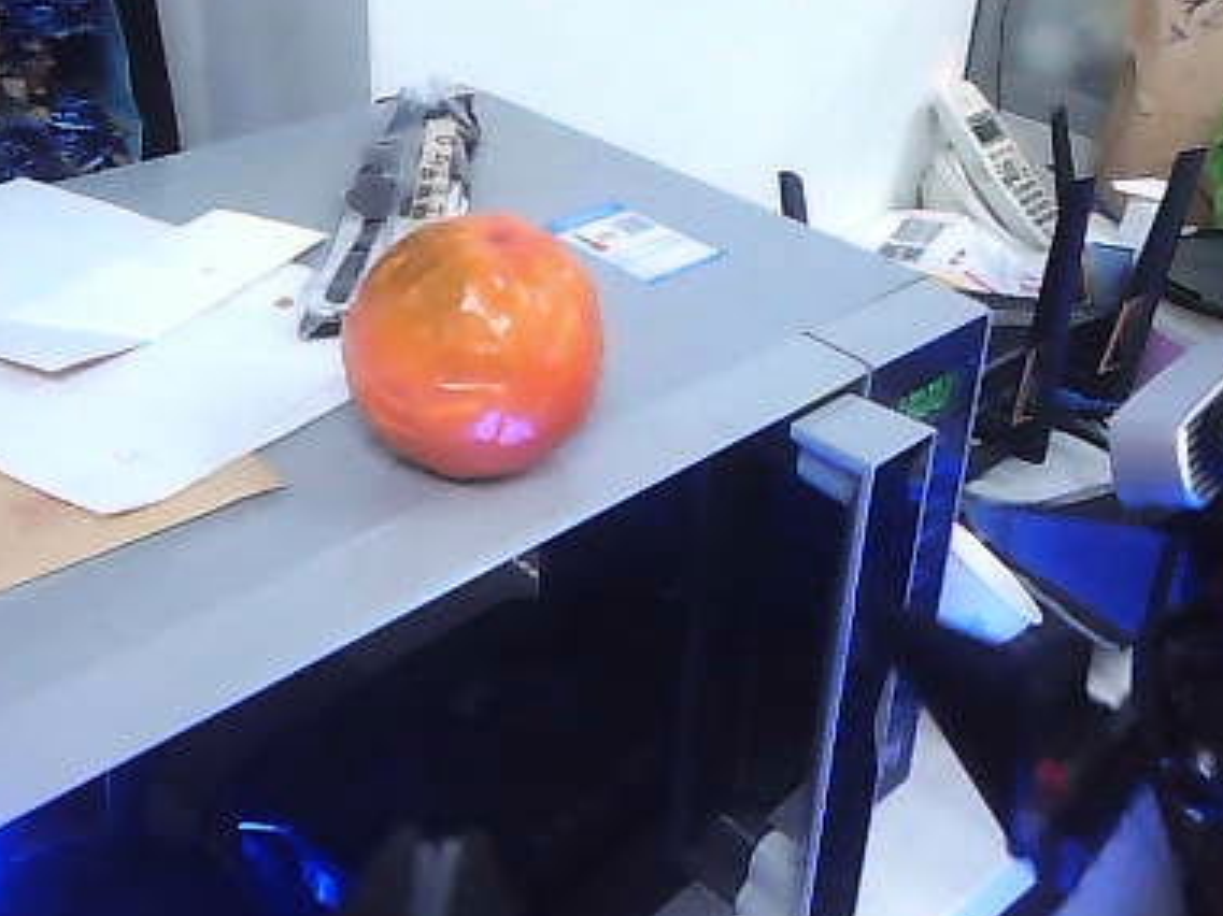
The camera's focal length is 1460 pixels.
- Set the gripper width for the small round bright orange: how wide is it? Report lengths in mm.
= 78
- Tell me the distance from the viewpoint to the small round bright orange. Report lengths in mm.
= 404
